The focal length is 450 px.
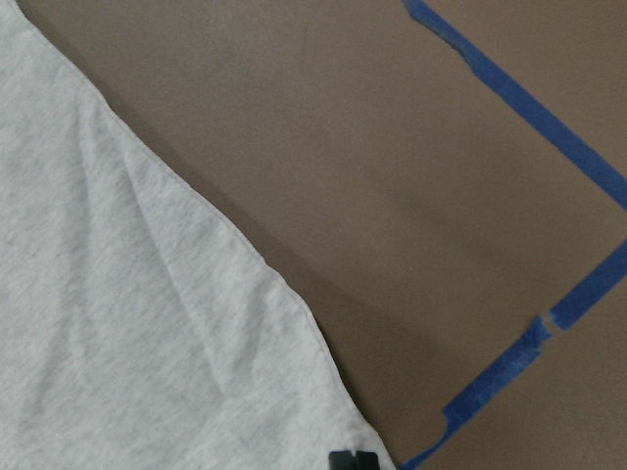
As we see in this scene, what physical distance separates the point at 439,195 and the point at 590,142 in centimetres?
6.8

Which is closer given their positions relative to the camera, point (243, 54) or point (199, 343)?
point (199, 343)

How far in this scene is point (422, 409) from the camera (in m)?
0.19

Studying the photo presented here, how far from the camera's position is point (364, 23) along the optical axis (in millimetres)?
220

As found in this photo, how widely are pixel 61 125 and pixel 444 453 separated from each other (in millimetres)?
241

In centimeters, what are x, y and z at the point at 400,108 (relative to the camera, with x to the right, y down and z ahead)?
(4.0, -5.8, 21.1)

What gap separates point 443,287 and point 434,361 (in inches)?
1.25

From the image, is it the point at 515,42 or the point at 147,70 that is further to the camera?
the point at 147,70

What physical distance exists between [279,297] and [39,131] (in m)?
0.16

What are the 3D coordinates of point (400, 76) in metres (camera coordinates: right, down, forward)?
(0.040, -0.074, 0.213)

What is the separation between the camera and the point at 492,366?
189mm

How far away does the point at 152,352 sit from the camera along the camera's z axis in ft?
0.69

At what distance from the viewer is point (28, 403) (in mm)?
213

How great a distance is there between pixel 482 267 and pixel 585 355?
53mm

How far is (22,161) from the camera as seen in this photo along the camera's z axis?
23.5cm

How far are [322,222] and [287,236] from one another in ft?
0.06

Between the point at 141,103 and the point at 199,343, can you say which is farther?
the point at 141,103

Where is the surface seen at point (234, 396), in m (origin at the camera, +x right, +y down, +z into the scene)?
(-0.035, 0.072, 0.200)

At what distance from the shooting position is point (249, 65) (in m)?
0.23

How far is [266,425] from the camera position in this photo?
194 millimetres

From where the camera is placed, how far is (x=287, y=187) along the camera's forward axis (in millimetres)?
214
